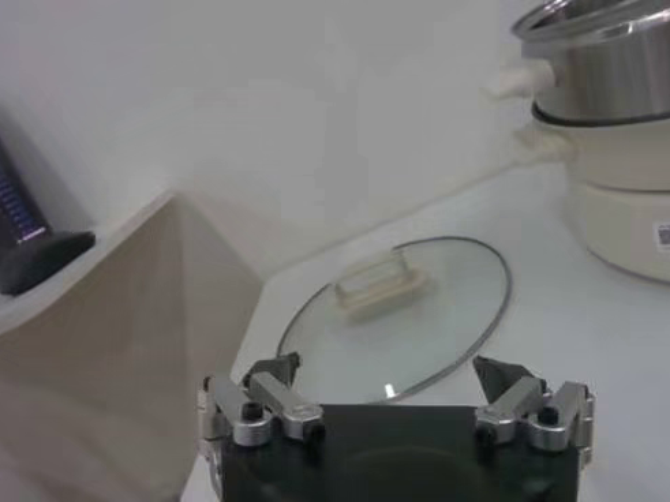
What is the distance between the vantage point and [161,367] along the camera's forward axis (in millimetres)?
880

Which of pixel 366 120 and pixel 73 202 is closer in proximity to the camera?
pixel 366 120

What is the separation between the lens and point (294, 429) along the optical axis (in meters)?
0.145

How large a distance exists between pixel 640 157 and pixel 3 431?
48.23 inches

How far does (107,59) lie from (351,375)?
0.553 metres

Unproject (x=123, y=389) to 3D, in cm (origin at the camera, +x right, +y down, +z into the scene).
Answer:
(-41.3, 27.2, 91.1)

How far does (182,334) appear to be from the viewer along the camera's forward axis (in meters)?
0.846

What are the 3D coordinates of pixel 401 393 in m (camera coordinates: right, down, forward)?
(0.059, 0.124, 0.386)

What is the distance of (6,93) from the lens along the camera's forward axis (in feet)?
2.238

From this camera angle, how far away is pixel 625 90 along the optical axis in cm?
26.9

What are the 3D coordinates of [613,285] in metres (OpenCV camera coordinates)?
(0.240, 0.030, 0.367)

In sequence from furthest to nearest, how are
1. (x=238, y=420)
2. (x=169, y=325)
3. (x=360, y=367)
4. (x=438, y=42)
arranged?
(x=169, y=325) → (x=438, y=42) → (x=360, y=367) → (x=238, y=420)

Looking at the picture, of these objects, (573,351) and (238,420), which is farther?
(573,351)

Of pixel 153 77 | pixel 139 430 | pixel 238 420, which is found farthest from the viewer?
pixel 139 430

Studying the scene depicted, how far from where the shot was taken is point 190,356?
87.3 centimetres

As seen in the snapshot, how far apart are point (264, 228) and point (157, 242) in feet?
0.585

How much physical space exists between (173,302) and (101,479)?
0.540m

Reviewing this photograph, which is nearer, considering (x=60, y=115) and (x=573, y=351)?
(x=573, y=351)

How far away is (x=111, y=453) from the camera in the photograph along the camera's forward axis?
0.999 m

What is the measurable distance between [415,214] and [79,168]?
52.4cm

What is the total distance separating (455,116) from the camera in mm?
642

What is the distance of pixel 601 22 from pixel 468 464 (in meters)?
0.270

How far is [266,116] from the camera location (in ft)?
2.184
